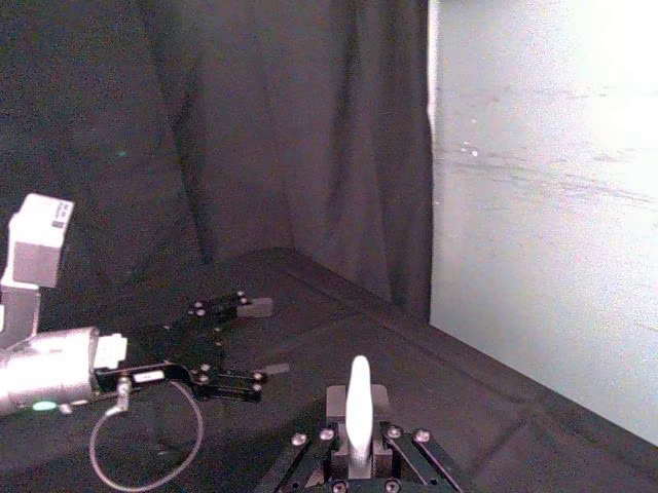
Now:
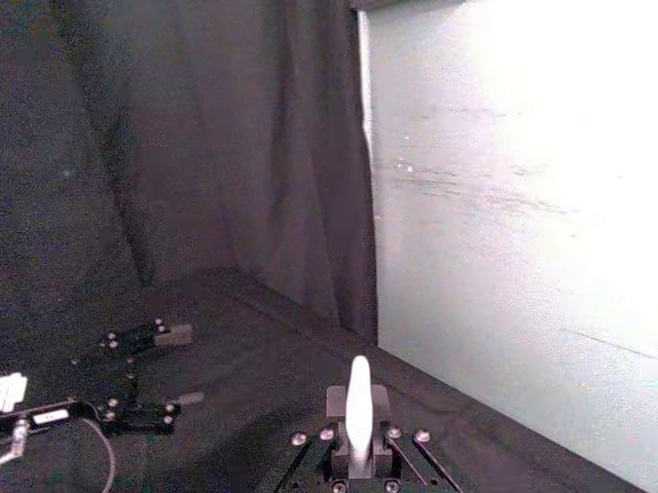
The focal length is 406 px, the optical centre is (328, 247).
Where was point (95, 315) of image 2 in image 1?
[162, 289]
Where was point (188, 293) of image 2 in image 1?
[249, 271]
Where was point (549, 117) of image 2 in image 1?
[640, 98]
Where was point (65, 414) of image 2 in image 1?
[161, 375]
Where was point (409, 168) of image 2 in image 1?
[474, 153]
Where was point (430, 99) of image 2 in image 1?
[502, 80]
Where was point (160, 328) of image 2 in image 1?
[242, 300]
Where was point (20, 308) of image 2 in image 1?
[95, 279]
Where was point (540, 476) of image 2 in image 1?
[632, 472]
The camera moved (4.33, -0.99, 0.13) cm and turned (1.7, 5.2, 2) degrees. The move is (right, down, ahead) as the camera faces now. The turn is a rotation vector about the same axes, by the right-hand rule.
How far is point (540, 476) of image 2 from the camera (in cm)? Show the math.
Match in image 1: (632, 472)
Lens distortion: small
Without the rotation = (632, 472) rotated by (-1.7, -5.2, -2) degrees = (590, 464)
Shift in x = 590 - 540 = 50 px
Pixels from centre = 590 - 328 = 262 px
Depth = (focal length * move right - pixels from centre * move ahead) / shift = (406 * 4.33 - 262 * 0.13) / 50 = (1757.98 - 34.06) / 50 = 1723.92 / 50 = 34.5 cm
